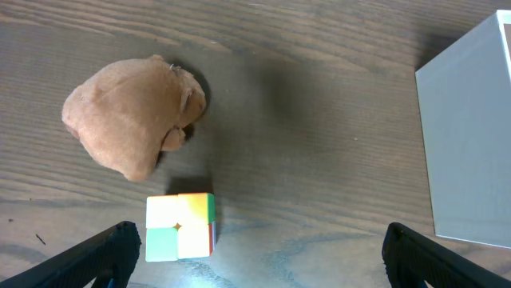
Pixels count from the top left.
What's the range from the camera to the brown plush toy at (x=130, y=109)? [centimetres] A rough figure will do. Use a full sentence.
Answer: The brown plush toy at (x=130, y=109) is at a depth of 19 cm.
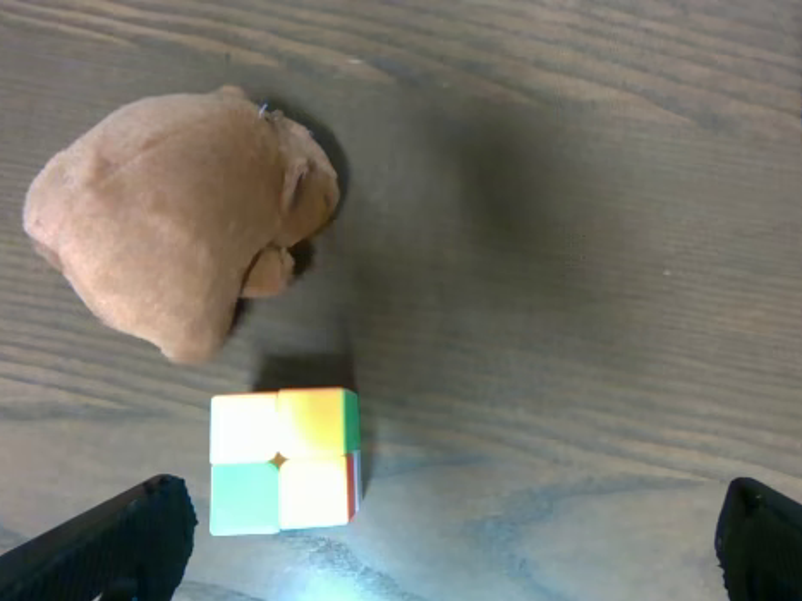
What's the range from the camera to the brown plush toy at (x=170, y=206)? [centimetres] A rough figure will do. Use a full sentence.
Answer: The brown plush toy at (x=170, y=206) is at a depth of 19 cm.
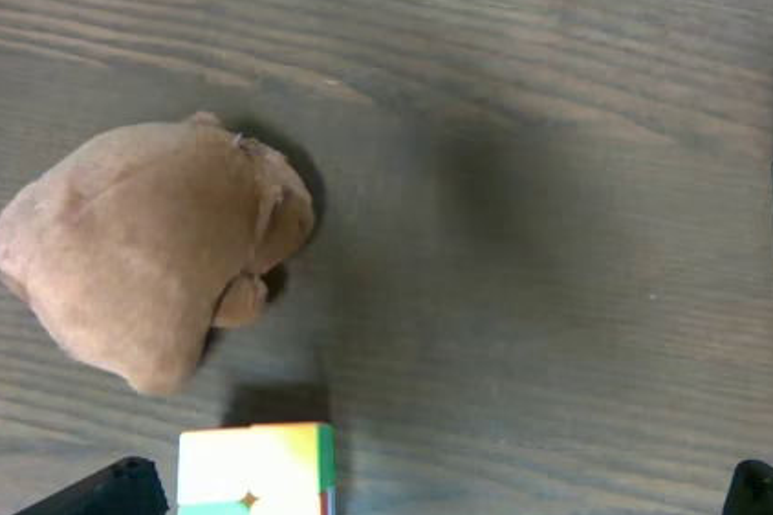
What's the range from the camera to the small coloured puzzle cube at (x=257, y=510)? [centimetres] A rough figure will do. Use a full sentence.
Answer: The small coloured puzzle cube at (x=257, y=510) is at a depth of 20 cm.
